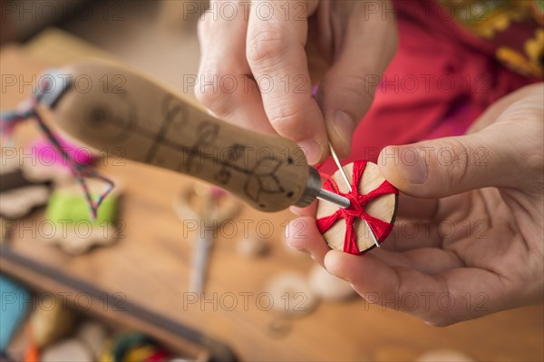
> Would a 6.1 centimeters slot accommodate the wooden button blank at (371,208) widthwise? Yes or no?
Yes.
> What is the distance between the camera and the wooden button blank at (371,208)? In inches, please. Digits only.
9.1
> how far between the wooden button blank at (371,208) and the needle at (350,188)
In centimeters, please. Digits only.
0.9
